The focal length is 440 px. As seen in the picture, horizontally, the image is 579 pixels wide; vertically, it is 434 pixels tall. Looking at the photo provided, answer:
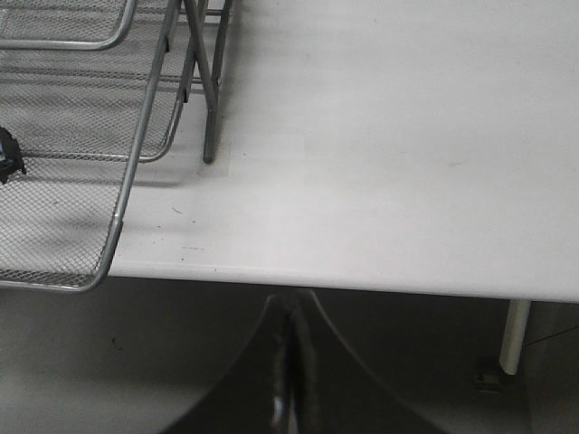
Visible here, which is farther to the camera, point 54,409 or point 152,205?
point 54,409

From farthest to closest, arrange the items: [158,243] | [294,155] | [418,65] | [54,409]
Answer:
[54,409] → [418,65] → [294,155] → [158,243]

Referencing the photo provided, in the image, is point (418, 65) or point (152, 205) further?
point (418, 65)

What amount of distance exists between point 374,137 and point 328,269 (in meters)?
0.15

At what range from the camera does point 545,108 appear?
45.7 centimetres

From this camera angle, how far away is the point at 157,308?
1095 mm

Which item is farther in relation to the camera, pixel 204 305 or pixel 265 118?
pixel 204 305

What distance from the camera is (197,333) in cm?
106.8

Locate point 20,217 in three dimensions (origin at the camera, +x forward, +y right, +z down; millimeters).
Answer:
(425, -252, 10)

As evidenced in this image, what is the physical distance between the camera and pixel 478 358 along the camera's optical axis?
3.307 feet

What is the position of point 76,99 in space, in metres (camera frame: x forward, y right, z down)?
(0.471, -0.220, -0.112)

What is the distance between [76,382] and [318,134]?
0.91 metres

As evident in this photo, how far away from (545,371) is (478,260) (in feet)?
2.04

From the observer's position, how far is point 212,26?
507 millimetres

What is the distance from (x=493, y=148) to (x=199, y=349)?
2.742 feet

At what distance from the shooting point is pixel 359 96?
0.47 m

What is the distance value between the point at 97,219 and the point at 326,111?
25.0 cm

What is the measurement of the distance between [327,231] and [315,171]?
6.4 cm

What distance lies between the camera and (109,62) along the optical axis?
0.49 metres

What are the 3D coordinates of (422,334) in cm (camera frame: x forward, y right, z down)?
(103.8, 31.6, 29.6)

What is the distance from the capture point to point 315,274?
39.2cm

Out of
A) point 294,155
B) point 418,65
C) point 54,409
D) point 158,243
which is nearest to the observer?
point 158,243

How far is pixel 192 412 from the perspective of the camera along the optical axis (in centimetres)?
6.6
